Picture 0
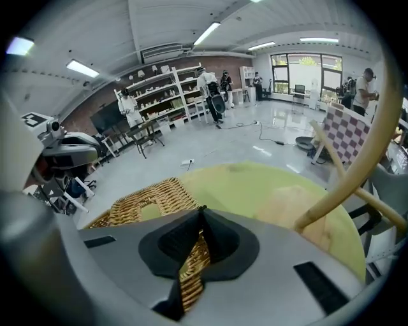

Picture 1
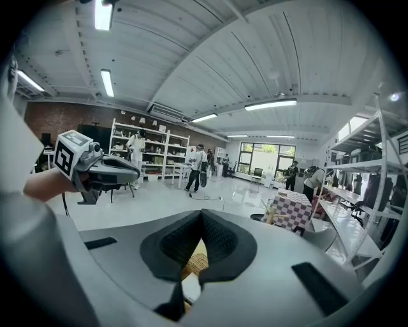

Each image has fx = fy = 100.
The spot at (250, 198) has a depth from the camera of 9.6 ft.
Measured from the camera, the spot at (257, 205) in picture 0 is 0.5 ft away.
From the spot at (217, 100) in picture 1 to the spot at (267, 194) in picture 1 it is 13.2 ft.
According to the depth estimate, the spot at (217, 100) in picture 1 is 8.5 ft from the camera.
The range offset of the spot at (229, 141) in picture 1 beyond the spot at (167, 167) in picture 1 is 5.8 ft.
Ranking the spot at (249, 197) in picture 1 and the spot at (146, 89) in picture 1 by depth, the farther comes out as the spot at (249, 197) in picture 1.
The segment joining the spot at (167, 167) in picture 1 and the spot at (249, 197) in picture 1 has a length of 11.4 ft.
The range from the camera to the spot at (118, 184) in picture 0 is 4.9 ft.
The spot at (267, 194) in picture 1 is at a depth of 11.2 ft.
